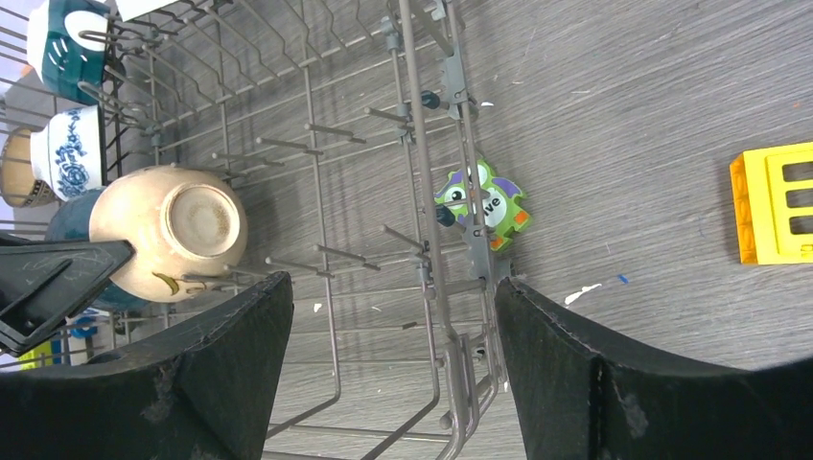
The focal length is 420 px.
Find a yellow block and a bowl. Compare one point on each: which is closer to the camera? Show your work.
Yellow block: at (772, 244), depth ≈ 22.3 cm
Bowl: at (168, 208), depth ≈ 32.3 cm
Compare the depths: 22.3 < 32.3
Closer to the camera: yellow block
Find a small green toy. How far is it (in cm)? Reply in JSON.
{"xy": [509, 219], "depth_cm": 30.1}
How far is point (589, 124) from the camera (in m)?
0.298
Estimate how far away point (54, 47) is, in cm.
40.9
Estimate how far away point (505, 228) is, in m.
0.302
